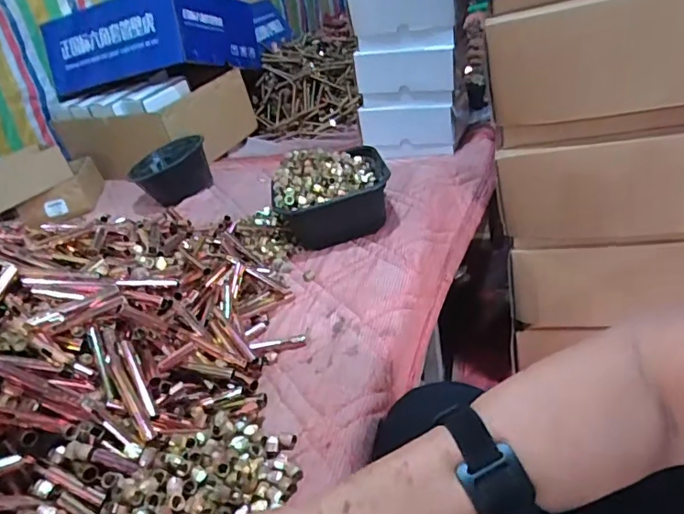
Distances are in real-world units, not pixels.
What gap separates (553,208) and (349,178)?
0.317 meters

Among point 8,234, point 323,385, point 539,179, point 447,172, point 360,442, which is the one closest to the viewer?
point 360,442

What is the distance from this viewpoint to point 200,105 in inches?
43.82

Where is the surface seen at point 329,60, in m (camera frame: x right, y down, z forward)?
(-0.032, -0.502, 1.314)

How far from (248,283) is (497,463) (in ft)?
1.334

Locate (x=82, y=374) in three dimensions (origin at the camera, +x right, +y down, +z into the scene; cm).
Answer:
(-23.2, 10.5, 46.0)

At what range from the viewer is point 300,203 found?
2.255ft

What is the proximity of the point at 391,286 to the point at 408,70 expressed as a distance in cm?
44.1

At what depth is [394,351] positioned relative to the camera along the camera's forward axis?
0.542 metres

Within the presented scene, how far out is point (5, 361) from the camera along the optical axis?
422 millimetres

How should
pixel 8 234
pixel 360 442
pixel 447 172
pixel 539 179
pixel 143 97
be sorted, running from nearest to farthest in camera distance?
pixel 360 442 < pixel 8 234 < pixel 539 179 < pixel 447 172 < pixel 143 97

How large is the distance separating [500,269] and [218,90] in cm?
74.9

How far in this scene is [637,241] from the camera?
2.520ft

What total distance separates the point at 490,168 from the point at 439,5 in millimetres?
267

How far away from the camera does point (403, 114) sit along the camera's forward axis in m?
0.905

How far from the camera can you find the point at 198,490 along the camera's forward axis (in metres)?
0.408

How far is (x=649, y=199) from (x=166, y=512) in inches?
27.98

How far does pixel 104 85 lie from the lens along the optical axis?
1172mm

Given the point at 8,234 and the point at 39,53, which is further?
the point at 39,53

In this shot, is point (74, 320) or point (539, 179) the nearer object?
point (74, 320)

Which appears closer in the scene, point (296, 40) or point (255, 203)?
point (255, 203)

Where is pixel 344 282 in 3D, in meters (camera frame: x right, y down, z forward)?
(0.003, 0.031, 0.638)

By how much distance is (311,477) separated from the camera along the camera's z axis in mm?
425
